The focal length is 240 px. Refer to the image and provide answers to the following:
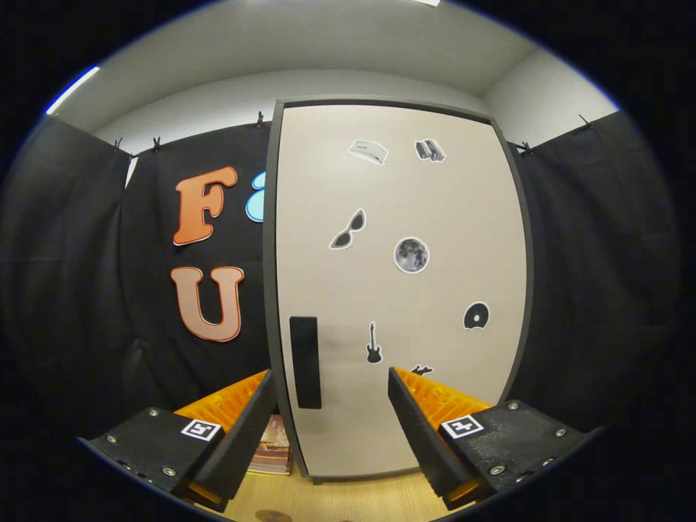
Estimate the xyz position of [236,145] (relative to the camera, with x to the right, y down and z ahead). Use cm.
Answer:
(-46.3, -56.8, 79.8)

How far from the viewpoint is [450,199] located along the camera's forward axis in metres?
0.286

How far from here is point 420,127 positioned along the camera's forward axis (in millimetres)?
292

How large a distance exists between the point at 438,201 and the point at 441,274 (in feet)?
0.354

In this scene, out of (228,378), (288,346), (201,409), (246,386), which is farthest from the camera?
(228,378)

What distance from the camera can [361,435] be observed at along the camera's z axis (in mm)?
271

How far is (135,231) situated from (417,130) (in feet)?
3.603

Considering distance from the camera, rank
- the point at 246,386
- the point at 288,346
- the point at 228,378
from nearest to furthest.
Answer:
the point at 246,386 → the point at 288,346 → the point at 228,378

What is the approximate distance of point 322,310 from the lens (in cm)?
27.2

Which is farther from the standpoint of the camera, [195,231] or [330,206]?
[195,231]

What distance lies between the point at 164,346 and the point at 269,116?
4.162 feet

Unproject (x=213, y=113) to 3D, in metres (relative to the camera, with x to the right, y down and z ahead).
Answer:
(-0.901, -1.182, 1.096)

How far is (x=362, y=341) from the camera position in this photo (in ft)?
0.900

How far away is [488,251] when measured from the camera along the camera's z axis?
284mm

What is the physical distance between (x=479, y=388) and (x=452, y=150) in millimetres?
422

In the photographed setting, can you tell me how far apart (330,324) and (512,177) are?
38.3 cm

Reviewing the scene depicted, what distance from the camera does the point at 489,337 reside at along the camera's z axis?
28.0cm

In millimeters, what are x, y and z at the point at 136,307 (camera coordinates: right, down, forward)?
(-876, 218, 650)

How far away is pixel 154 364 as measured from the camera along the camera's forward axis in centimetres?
64.6

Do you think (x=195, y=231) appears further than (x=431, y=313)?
Yes

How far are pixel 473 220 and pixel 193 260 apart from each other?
0.872 meters

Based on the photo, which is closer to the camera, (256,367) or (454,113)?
(454,113)

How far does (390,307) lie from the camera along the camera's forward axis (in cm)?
27.7
